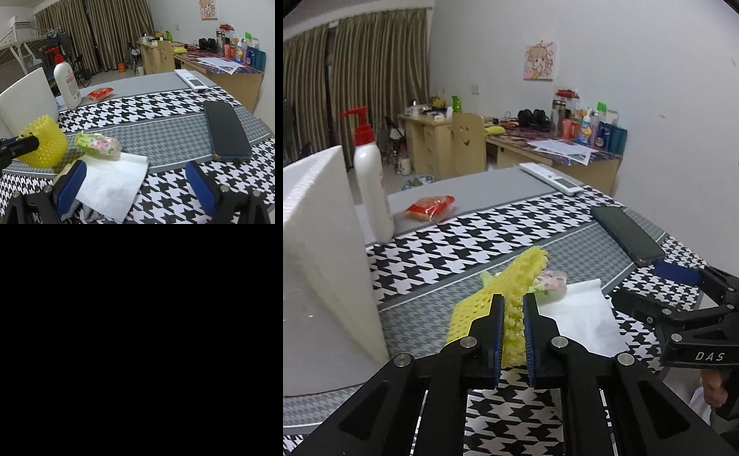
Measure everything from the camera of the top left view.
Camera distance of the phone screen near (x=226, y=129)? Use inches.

About 7.6 in from the camera.

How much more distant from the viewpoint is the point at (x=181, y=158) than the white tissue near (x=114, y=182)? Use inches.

The point at (x=181, y=158) is 1.2 in farther back.

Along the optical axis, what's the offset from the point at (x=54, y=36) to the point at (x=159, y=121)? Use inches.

Close to -73.0 in.

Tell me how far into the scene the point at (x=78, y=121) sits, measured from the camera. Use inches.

It's about 12.1 in away.

